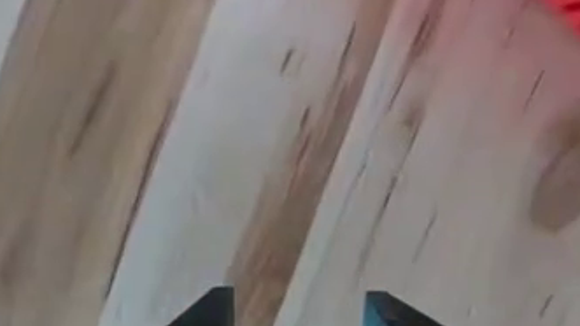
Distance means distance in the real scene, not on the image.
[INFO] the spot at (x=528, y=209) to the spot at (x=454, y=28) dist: 5.4 cm.
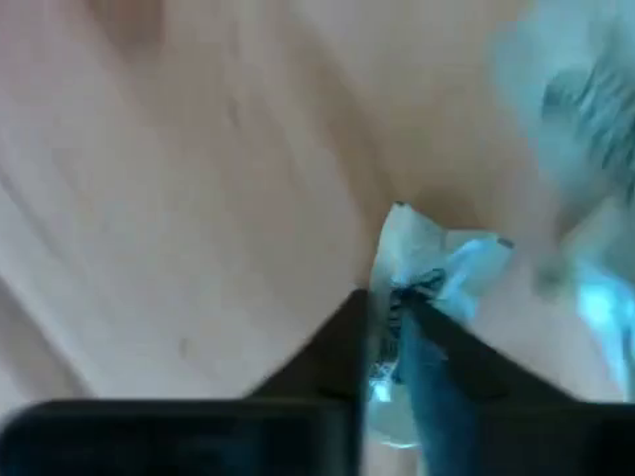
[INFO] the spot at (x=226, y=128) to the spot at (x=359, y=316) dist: 4.5 cm.
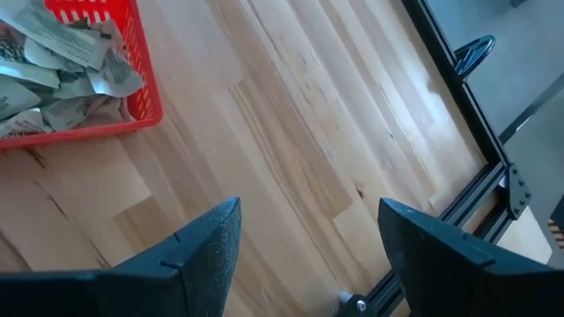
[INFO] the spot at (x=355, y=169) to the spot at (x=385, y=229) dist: 22.5 cm.
